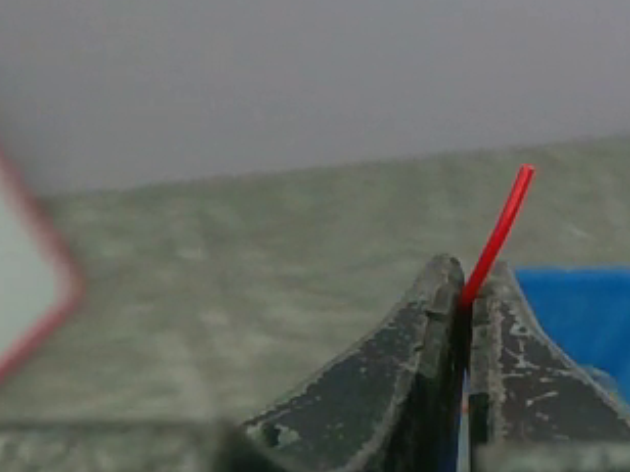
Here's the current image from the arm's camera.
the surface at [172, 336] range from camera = 75.9 cm.
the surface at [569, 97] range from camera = 96.7 cm.
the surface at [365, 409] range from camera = 8.6 cm.
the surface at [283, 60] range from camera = 81.6 cm.
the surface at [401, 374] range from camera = 9.4 cm.
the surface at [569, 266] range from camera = 88.5 cm.
